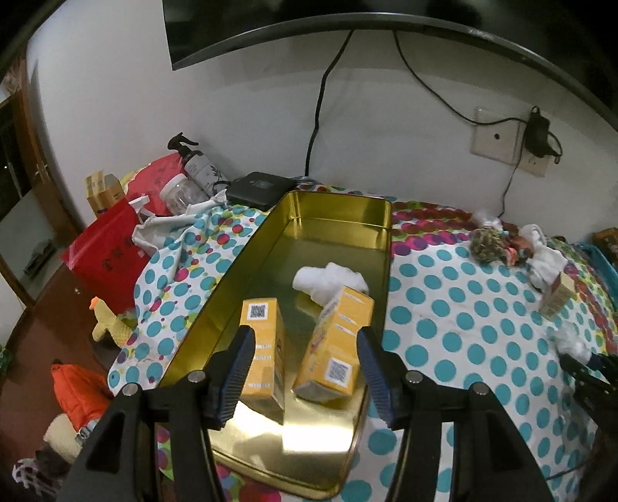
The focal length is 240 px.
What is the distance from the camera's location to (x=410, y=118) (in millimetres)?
302

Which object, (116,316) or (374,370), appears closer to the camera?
(374,370)

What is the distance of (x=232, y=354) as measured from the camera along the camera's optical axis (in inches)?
3.51

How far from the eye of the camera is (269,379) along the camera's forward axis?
0.147m

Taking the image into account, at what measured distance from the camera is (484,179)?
1.020ft

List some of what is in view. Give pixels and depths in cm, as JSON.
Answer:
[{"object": "white cloth wad", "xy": [328, 281], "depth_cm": 22.2}, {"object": "gold tin", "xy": [235, 269], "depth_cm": 23.9}, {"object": "red bag", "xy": [108, 247], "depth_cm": 30.3}]

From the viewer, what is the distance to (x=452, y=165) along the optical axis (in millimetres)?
325

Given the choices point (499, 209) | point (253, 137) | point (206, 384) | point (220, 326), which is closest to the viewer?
point (206, 384)

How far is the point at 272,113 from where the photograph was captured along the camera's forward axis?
1.241 feet

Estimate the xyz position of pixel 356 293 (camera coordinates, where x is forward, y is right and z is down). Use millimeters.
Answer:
(179, 40, 21)

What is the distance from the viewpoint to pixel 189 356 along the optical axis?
182 millimetres

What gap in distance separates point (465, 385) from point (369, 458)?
112 mm

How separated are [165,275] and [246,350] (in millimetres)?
287

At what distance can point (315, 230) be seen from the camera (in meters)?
0.343

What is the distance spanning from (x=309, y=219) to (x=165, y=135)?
1.572ft

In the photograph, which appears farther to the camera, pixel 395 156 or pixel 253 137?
pixel 253 137

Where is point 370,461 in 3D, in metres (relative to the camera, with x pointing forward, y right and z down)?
(0.136, 0.053, 0.156)

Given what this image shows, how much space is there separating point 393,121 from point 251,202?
0.934 ft
